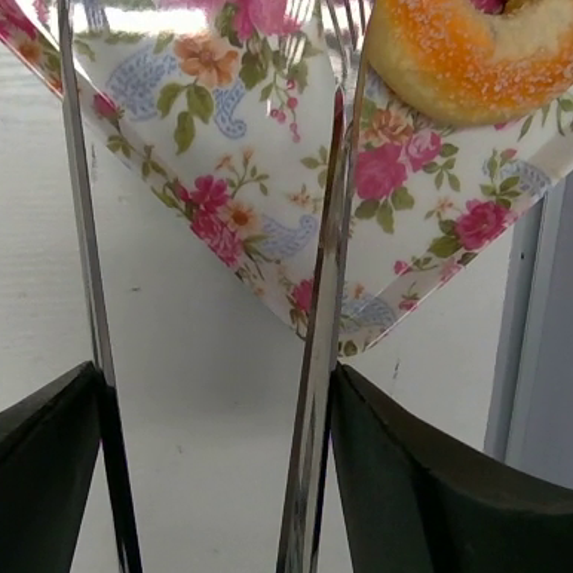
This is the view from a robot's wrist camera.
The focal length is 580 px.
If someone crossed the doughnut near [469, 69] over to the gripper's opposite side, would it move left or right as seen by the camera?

left

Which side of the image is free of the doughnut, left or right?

left

